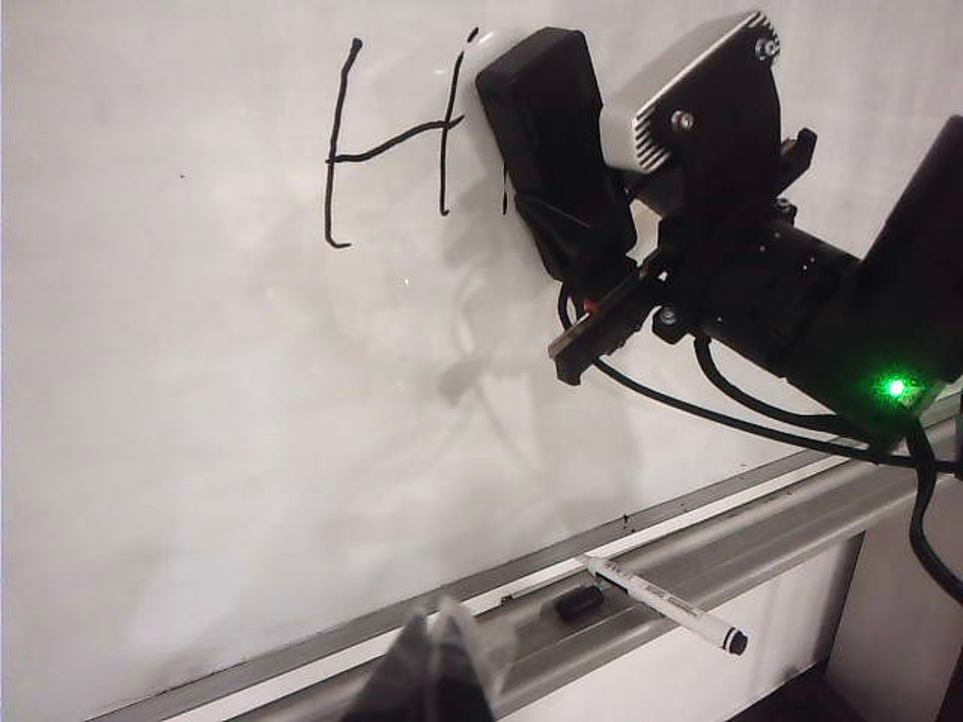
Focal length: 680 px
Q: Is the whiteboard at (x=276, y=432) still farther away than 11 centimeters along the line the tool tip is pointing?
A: yes
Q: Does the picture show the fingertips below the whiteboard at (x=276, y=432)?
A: yes
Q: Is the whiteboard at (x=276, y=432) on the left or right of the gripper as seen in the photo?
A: left
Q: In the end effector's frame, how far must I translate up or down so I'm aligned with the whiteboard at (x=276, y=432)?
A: down by 11.8 centimeters
